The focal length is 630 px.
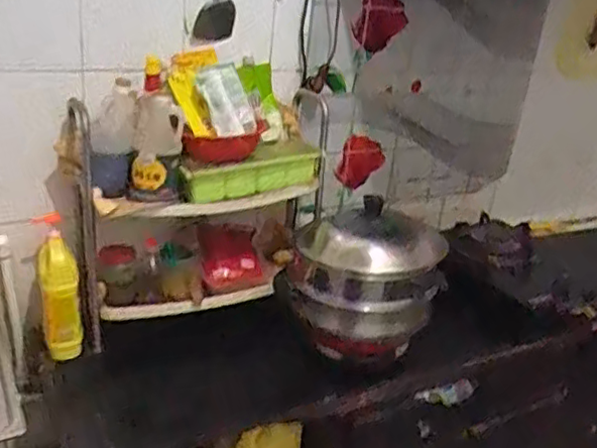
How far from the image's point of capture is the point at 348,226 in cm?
111.1

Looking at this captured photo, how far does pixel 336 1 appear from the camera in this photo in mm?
1329

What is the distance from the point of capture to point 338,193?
1469 millimetres

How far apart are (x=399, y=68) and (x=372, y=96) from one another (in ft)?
0.325

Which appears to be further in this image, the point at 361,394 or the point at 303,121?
the point at 303,121

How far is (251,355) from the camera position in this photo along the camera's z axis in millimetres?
1275

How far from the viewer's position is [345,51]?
1374mm

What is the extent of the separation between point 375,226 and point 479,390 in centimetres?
41.9

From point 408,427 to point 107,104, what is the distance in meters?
0.797

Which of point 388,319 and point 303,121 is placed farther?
point 303,121

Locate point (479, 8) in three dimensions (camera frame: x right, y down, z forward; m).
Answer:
(0.438, -0.521, 1.525)

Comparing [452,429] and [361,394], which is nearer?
[361,394]

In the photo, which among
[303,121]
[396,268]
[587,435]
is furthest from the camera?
[587,435]

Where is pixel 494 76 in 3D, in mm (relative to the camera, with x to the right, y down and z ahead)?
(507, -382, 1630)

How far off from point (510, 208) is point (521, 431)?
0.668 m

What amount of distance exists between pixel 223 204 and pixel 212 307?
0.194 meters

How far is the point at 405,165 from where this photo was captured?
1.546m

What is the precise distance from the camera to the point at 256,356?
1274 millimetres

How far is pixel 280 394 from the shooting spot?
1.341 m

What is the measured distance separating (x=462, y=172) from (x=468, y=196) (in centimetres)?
7.9

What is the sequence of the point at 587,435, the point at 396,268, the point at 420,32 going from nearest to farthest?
the point at 396,268
the point at 420,32
the point at 587,435

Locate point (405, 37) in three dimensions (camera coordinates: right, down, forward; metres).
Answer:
(0.245, -0.424, 1.434)

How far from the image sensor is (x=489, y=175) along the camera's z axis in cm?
171.8
